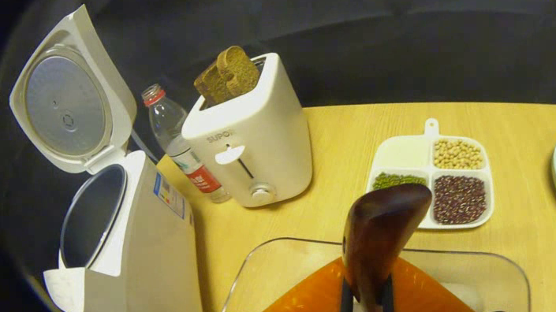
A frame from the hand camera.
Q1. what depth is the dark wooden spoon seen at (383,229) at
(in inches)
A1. I'd say 2.8 inches.

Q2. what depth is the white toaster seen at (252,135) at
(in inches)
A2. I'd say 10.4 inches.

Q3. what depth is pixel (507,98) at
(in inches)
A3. I'd say 13.8 inches.

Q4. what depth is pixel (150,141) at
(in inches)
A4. I'd say 32.2 inches.

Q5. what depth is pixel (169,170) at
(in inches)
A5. I'd say 21.8 inches.

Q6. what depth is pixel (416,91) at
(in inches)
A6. I'd say 17.7 inches.

